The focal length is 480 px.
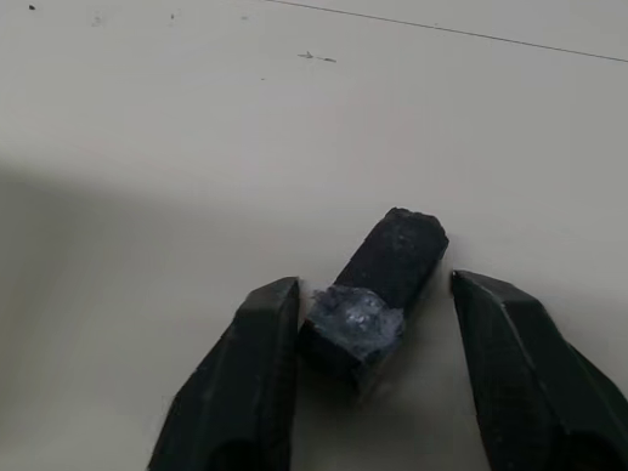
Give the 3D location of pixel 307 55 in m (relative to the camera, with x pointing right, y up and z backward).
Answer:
(-0.002, 0.058, -0.154)

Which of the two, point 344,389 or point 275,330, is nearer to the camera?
point 275,330

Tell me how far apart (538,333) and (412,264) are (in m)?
0.029

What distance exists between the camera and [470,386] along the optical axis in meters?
0.096

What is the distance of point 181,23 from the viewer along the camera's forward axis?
0.163m

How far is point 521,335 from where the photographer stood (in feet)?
0.224

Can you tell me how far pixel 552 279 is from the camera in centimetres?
10.8

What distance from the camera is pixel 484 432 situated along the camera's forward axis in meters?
0.079

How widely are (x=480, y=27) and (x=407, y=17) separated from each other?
0.99 inches

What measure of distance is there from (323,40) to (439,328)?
0.337ft

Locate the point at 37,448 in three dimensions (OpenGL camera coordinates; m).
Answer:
(-0.053, -0.041, -0.092)

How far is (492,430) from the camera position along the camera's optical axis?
75mm

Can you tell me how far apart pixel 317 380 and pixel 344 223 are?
0.126 feet

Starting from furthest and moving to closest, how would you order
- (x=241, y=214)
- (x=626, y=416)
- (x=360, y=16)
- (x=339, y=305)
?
(x=360, y=16) → (x=241, y=214) → (x=339, y=305) → (x=626, y=416)

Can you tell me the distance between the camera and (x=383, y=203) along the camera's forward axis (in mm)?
121

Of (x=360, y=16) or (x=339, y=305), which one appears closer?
(x=339, y=305)

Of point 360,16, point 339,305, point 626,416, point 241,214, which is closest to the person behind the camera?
point 626,416

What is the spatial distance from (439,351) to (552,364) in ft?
0.127

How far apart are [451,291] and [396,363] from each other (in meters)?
0.021

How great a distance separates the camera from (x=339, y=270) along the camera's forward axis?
0.111 m

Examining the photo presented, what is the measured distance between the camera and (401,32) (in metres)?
0.161

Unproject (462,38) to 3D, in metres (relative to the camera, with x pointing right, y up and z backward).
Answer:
(0.050, 0.066, -0.159)

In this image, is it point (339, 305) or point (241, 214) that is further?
point (241, 214)
